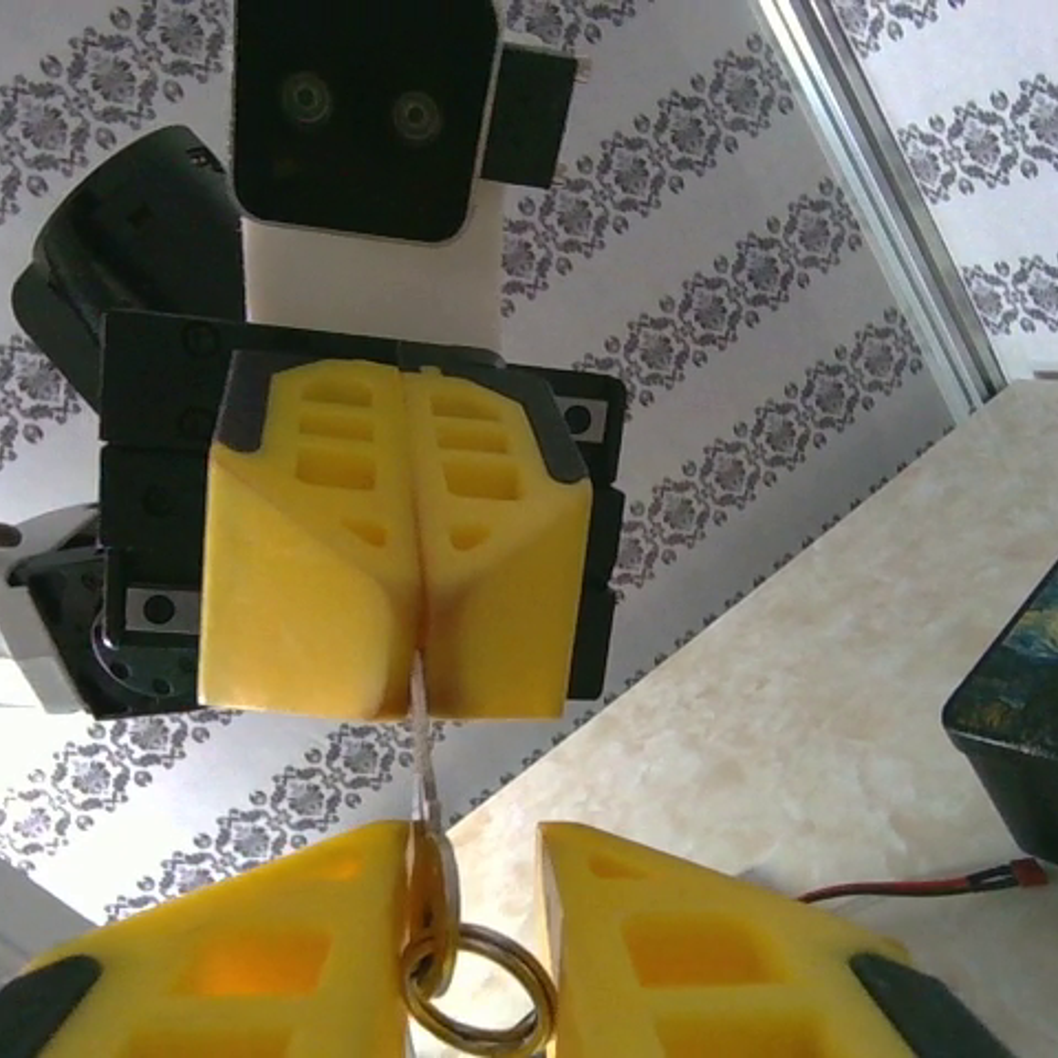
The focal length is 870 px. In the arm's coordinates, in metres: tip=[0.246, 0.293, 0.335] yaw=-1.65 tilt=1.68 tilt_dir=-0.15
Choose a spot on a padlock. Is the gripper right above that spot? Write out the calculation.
Padlock: pixel (430, 882)
Where the gripper would land: below the picture
Error right in the picture ≈ 0.001 m
Error up in the picture ≈ -0.011 m (measured in the arm's xy plane; from this camera angle, the point appears above the landing spot)
Picture right, in the arm's axes = (cos(yaw), sin(yaw)) = (cos(-1.65), sin(-1.65)) = (-0.079, -0.997)
Picture up, in the arm's axes = (-sin(yaw), cos(yaw)) = (0.997, -0.079)
Move = error right × picture right + error up × picture up = 0.001 × (-0.079, -0.997) + (-0.011) × (0.997, -0.079) = (-0.011, 0.000) m
Target = tip + move = (0.246, 0.293) + (-0.011, 0.000) = (0.235, 0.293) m
Length of the move = √((-0.011)² + 0.000²) = 0.011 m
Lined up (within 0.02 m)? 0.011 < 0.02, so yes
